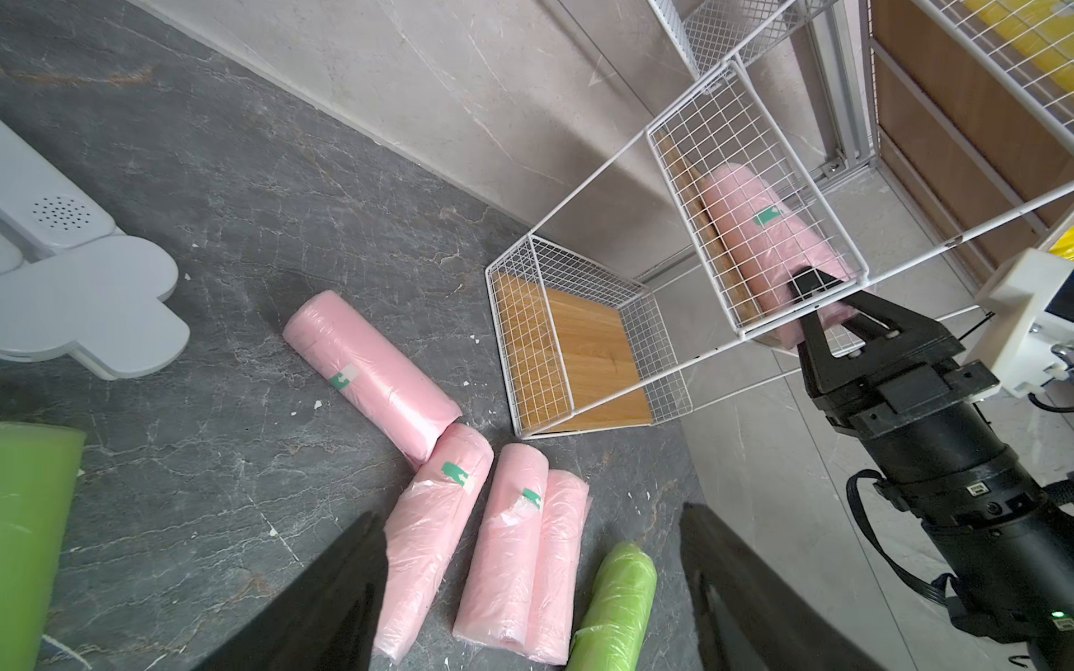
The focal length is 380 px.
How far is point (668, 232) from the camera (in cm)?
72.9
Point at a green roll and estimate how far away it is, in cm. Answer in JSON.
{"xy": [606, 648], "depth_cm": 31.2}
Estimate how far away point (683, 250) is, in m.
0.79
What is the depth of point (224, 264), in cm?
26.6
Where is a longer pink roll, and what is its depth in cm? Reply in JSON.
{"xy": [498, 592], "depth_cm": 26.5}
